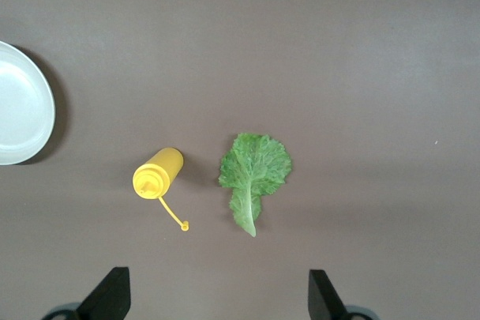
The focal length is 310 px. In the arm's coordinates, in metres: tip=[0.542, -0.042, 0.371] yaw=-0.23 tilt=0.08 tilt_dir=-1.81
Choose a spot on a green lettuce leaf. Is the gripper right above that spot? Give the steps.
Green lettuce leaf: pixel (256, 165)
Spot straight below the gripper: (233, 157)
Error right in the image ≈ 0.039 m
Error up in the image ≈ -0.011 m
Image right, in the arm's axes = (cos(yaw), sin(yaw)) = (cos(-0.23), sin(-0.23)) = (0.974, -0.228)
Image up, in the arm's axes = (-sin(yaw), cos(yaw)) = (0.228, 0.974)
Move = error right × image right + error up × image up = 0.039 × (0.974, -0.228) + (-0.011) × (0.228, 0.974) = (0.035, -0.020) m
New position = tip + move = (0.542, -0.042) + (0.035, -0.020) = (0.577, -0.062) m
Length of the move = √(0.035² + (-0.020)²) = 0.040 m
Lined up (within 0.02 m)? 0.040 ≥ 0.02, so no
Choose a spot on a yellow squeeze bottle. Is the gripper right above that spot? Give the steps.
Yellow squeeze bottle: pixel (153, 178)
Spot straight below the gripper: (233, 157)
Error right in the image ≈ -0.098 m
Error up in the image ≈ 0.000 m
Image right, in the arm's axes = (cos(yaw), sin(yaw)) = (cos(-0.23), sin(-0.23)) = (0.974, -0.228)
Image up, in the arm's axes = (-sin(yaw), cos(yaw)) = (0.228, 0.974)
Move = error right × image right + error up × image up = -0.098 × (0.974, -0.228) + 0.000 × (0.228, 0.974) = (-0.095, 0.022) m
New position = tip + move = (0.542, -0.042) + (-0.095, 0.022) = (0.447, -0.020) m
Length of the move = √((-0.095)² + 0.022²) = 0.098 m
Lined up (within 0.02 m)? 0.098 ≥ 0.02, so no
